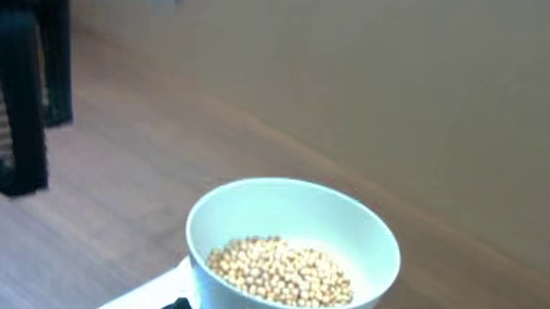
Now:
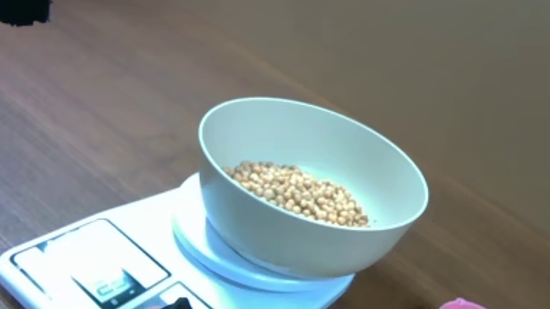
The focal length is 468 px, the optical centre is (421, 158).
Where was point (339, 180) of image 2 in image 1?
[322, 244]
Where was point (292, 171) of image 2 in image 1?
[276, 243]
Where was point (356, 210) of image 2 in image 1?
[339, 274]
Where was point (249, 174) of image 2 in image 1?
[237, 253]
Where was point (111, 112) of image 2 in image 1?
[108, 195]
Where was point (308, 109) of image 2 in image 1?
[288, 184]
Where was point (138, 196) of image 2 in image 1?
[138, 279]
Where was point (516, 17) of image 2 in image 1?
[481, 67]
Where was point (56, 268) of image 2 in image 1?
out of view
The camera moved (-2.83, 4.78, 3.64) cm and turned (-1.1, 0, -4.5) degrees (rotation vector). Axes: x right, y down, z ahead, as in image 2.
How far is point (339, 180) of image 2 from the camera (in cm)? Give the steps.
Same point in image 1: (322, 244)
Lens distortion: small
With the camera's turn undone = (322, 244) rotated by (1.1, 0, 4.5) degrees = (316, 227)
Disparity in y = 227 - 180 = 47 px
Pixels from centre = 227 - 158 = 69 px
Depth = (focal length * move down - pixels from centre * move ahead) / disparity = (468 * 4.78 - 69 * 3.64) / 47 = (2237.04 - 251.16) / 47 = 1985.88 / 47 = 42.3 cm
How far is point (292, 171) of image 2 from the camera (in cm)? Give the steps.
Same point in image 1: (276, 243)
Lens distortion: small
With the camera's turn undone = (276, 243) rotated by (1.1, 0, 4.5) degrees = (271, 222)
Disparity in y = 222 - 171 = 51 px
Pixels from centre = 222 - 158 = 64 px
Depth = (focal length * move down - pixels from centre * move ahead) / disparity = (468 * 4.78 - 64 * 3.64) / 51 = (2237.04 - 232.96) / 51 = 2004.08 / 51 = 39.3 cm
